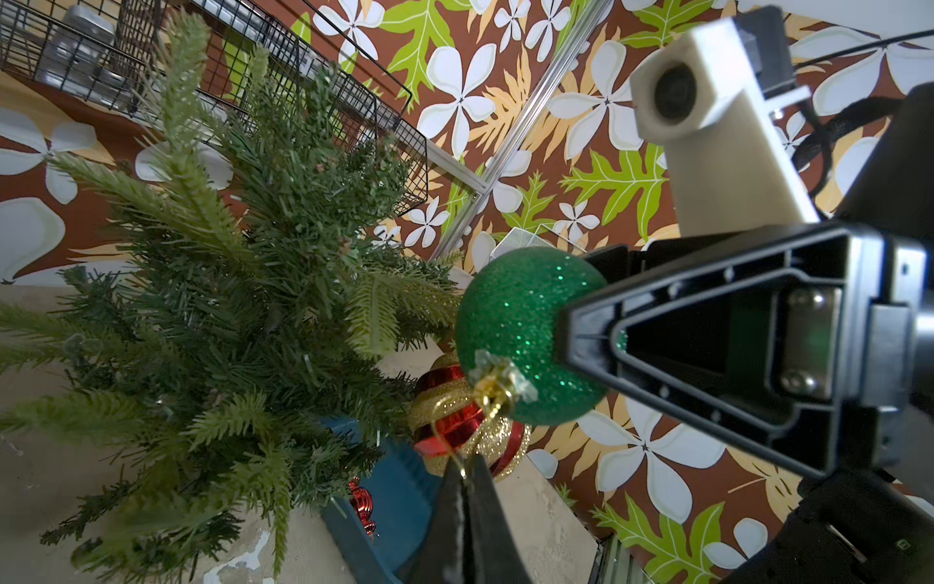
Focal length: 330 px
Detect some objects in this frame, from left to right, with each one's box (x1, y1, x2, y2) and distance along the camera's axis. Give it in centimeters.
- green artificial christmas tree: [0, 15, 457, 582]; 17.3 cm
- small red ornament: [349, 477, 376, 536]; 39.1 cm

